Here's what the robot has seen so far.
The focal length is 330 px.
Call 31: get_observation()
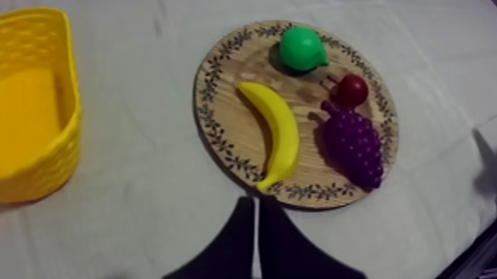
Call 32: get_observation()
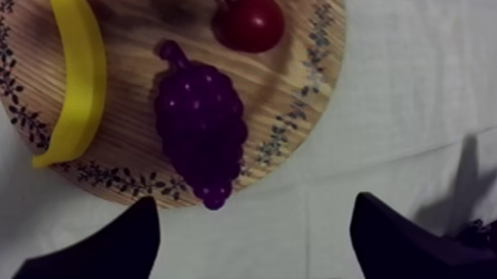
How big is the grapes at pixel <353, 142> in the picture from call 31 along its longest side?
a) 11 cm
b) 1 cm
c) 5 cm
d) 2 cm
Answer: a
